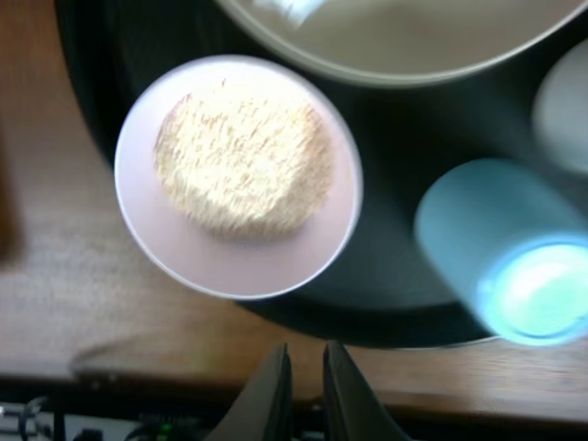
<question>Suppose the arm on whichever side of the frame is closer handles the light blue cup. Is that the right-side arm?</question>
<answer>yes</answer>
<question>Suppose the image is mirrored across its vertical midline. Is the light blue cup then left or right of centre?</question>
<answer>left</answer>
